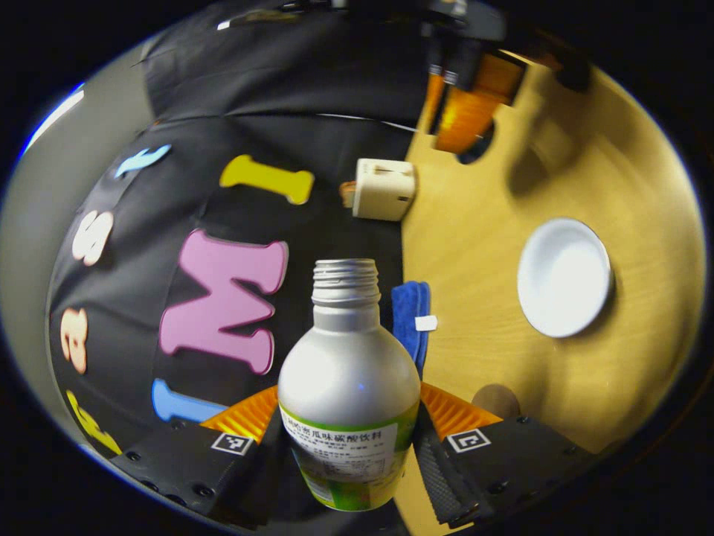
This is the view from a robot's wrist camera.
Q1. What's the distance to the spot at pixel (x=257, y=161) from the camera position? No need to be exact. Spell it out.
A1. Sixty centimetres

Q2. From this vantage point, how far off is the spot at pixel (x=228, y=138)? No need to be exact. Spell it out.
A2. Fifty-seven centimetres

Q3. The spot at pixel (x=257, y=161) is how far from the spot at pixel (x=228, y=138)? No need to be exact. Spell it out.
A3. Sixteen centimetres

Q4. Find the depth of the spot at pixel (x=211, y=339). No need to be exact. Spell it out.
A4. Forty-four centimetres

